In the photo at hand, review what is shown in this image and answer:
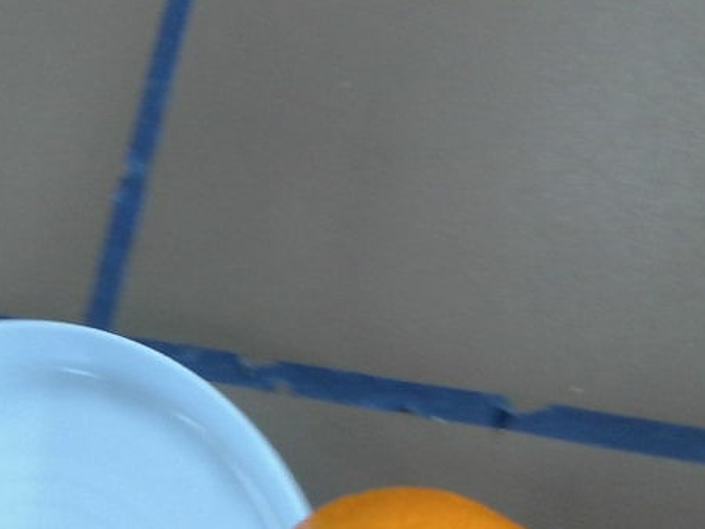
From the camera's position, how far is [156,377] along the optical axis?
8.83 inches

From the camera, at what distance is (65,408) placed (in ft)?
0.755

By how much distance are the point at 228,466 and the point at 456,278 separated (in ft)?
0.299

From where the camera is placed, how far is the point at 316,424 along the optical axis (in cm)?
22.3

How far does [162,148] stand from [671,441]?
0.189 m

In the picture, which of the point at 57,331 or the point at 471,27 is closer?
the point at 57,331

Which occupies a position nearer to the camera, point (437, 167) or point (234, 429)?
point (234, 429)

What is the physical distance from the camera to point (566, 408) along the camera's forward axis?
8.50 inches

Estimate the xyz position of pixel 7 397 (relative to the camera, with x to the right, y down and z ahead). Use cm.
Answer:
(-11.2, 4.3, 23.3)

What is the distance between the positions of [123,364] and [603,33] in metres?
0.194

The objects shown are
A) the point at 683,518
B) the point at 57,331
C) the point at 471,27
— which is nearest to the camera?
the point at 683,518

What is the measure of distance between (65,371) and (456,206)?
0.136m

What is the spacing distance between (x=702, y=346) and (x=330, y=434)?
114mm

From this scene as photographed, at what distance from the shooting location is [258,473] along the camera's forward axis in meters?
0.213

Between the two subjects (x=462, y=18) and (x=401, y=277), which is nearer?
(x=401, y=277)

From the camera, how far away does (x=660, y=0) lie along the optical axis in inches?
9.97

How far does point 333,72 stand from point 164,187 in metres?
0.071

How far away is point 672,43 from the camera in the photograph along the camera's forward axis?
0.247 meters

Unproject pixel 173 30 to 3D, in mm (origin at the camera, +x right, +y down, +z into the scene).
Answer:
(-66, -86, 270)

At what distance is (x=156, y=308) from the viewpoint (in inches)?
9.36

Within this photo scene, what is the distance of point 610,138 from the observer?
237 mm

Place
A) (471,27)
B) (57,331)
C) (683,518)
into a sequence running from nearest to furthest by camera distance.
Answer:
1. (683,518)
2. (57,331)
3. (471,27)

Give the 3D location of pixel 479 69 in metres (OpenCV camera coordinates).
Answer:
(0.043, -0.067, 0.251)
